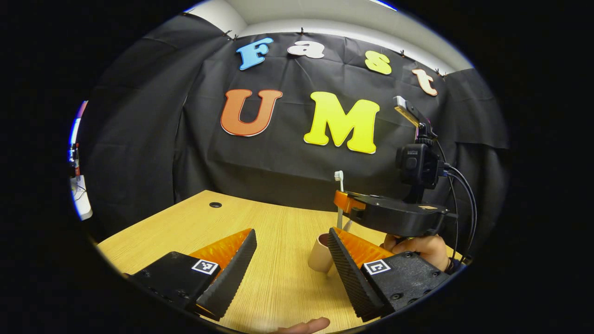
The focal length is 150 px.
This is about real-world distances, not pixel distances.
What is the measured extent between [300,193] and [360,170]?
0.965 ft

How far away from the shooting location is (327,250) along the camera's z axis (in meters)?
0.26

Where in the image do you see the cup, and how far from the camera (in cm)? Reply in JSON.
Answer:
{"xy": [320, 255], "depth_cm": 26.6}

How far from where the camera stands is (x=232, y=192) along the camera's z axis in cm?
64.9

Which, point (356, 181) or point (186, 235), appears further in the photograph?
point (356, 181)

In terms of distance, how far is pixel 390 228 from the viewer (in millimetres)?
103

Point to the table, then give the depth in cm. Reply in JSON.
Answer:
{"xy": [278, 222], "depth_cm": 49.8}

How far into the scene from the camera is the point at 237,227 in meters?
0.40

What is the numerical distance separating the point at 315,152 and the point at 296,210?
303mm

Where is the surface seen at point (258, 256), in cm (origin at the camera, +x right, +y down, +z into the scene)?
(-8.7, 22.6, 28.9)

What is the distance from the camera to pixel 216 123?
620 millimetres

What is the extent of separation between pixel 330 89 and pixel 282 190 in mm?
597

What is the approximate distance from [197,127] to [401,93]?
1.12m

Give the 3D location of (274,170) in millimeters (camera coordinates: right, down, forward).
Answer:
(-88, -5, 639)

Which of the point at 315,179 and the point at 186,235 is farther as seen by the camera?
the point at 315,179

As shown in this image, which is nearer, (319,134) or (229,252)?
(229,252)

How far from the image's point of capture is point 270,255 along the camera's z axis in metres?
0.30

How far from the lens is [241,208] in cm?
54.3

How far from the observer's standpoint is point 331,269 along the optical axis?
25.1 centimetres
